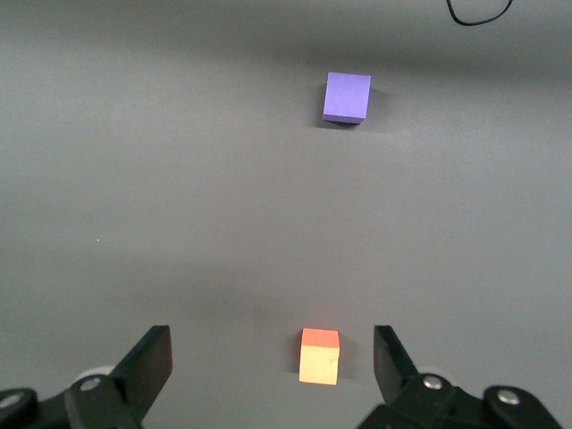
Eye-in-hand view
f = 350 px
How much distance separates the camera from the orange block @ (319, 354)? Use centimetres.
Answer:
The camera is 55cm from the orange block @ (319, 354).
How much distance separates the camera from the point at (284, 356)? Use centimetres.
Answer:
The camera is 61cm from the point at (284, 356).
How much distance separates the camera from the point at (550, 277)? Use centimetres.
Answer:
The camera is 56cm from the point at (550, 277).
